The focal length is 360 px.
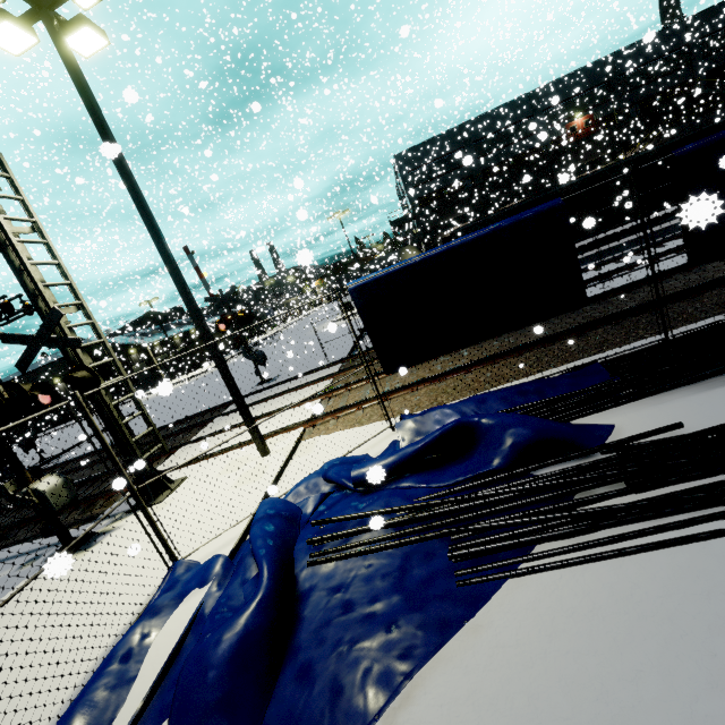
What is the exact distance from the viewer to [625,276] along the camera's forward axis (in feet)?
37.8

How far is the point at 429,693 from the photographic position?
2.87 meters

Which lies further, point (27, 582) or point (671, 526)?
point (27, 582)

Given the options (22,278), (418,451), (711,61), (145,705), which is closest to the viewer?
(145,705)

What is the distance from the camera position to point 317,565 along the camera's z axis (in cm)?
459

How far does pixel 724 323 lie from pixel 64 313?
12316 mm

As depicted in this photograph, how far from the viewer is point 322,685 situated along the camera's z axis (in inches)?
126

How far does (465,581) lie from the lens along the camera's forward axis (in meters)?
3.63

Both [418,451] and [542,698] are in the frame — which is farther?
[418,451]

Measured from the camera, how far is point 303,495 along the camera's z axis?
632 centimetres

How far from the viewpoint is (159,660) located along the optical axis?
13.3 feet

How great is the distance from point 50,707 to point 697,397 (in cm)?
879

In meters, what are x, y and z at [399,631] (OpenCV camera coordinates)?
(0.35, 2.53, 3.41)

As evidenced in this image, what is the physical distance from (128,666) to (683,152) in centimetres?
1041

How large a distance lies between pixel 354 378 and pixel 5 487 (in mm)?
9110

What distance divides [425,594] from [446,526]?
882 mm

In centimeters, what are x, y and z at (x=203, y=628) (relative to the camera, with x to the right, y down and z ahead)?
(-185, 309, 421)

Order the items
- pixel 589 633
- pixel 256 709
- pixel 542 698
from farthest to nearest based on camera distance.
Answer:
pixel 256 709 > pixel 589 633 > pixel 542 698

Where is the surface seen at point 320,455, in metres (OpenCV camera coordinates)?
(-0.93, 2.05, 7.95)

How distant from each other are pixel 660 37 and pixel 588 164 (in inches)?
536

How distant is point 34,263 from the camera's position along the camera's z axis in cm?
756

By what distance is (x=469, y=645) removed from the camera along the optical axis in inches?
122
